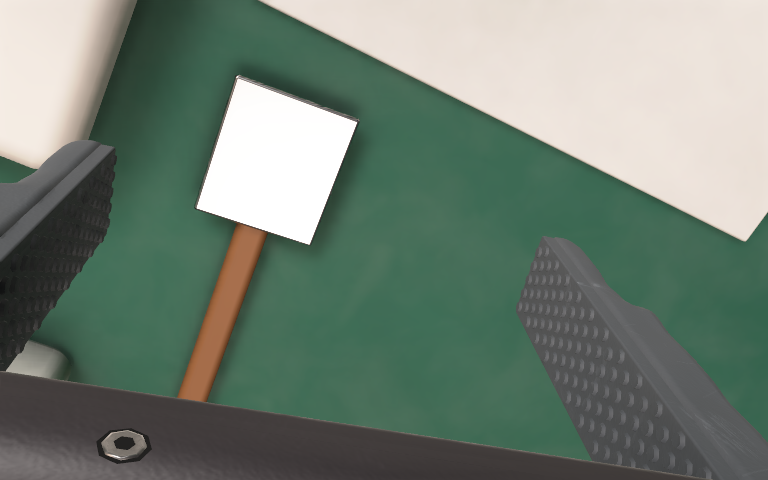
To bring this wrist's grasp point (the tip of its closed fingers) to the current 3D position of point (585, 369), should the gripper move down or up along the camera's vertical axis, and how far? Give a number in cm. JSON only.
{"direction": "down", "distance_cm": 2.9}

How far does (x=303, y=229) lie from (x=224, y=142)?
49mm

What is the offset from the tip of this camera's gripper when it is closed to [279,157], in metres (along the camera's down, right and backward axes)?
(-0.032, -0.028, -0.102)

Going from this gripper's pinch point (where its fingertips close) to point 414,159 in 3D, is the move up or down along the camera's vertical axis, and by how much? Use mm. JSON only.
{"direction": "up", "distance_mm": 33}

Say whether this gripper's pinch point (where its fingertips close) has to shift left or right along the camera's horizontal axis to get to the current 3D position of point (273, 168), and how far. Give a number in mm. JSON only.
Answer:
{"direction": "left", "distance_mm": 31}

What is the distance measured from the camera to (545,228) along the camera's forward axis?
323 millimetres

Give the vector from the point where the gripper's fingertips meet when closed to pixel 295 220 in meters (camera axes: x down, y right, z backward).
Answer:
(-0.007, -0.023, -0.113)

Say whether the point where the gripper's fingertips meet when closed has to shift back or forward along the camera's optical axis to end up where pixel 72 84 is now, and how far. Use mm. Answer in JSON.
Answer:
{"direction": "forward", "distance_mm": 61}

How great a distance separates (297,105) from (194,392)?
0.147m

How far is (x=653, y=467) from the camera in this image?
4.76 inches

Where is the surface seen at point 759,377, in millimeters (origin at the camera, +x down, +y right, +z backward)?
(72, 197, -369)

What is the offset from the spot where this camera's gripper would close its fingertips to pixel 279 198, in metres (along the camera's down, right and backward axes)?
(-0.016, -0.029, -0.109)

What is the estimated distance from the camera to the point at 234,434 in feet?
0.230

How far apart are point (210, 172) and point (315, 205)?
45 mm

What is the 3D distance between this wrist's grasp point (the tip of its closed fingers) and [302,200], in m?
0.113

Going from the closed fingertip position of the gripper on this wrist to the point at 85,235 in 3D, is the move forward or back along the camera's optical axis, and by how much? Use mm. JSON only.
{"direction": "back", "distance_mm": 27}

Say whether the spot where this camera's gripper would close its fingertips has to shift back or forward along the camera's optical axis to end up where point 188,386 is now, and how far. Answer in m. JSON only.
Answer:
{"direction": "forward", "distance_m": 0.146}

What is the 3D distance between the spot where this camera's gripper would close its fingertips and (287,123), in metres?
0.109

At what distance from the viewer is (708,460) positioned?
0.108 metres

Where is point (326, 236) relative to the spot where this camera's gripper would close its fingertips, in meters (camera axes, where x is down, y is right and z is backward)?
(0.000, -0.012, -0.130)
